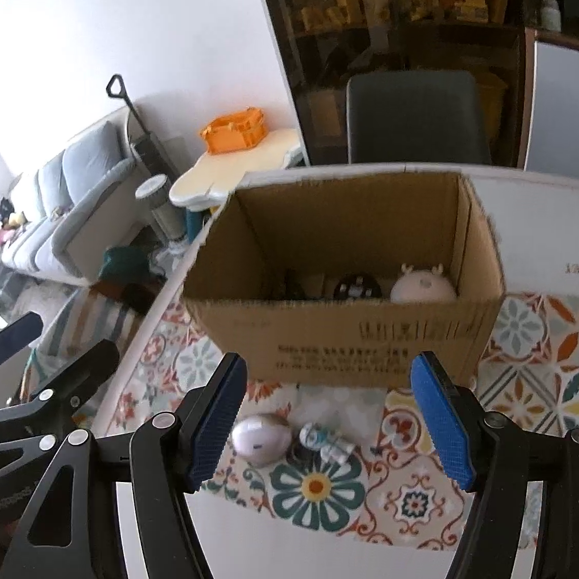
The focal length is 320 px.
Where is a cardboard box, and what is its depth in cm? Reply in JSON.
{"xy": [319, 231], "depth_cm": 34.0}
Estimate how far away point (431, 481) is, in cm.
23.0
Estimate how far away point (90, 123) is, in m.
1.656
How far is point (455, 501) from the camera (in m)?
0.211
